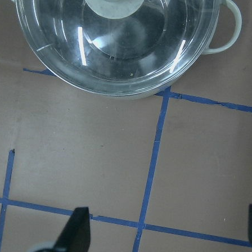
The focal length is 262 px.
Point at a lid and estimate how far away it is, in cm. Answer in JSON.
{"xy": [113, 38], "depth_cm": 40.9}
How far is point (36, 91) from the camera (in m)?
0.450
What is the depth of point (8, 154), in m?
0.457
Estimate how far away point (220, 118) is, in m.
0.454
